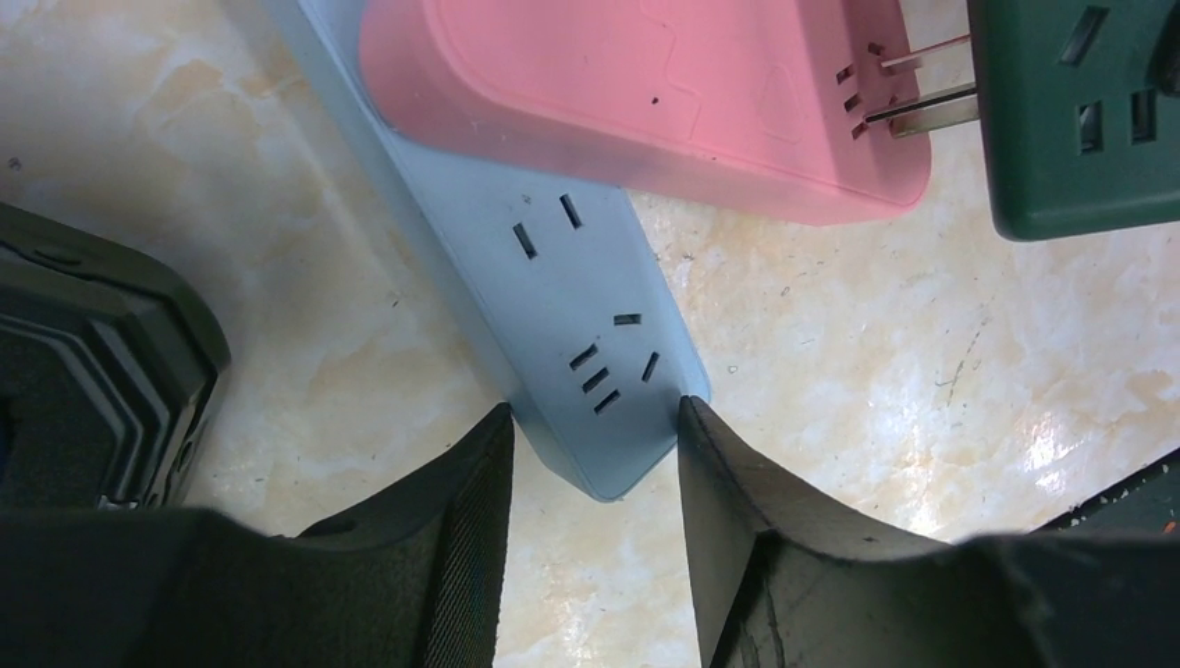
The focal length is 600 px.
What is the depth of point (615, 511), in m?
0.188
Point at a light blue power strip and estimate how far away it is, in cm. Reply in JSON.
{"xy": [526, 237], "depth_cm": 12.5}
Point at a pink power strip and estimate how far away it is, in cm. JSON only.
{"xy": [699, 100], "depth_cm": 10.8}
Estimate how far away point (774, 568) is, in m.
0.072
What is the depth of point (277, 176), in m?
0.135
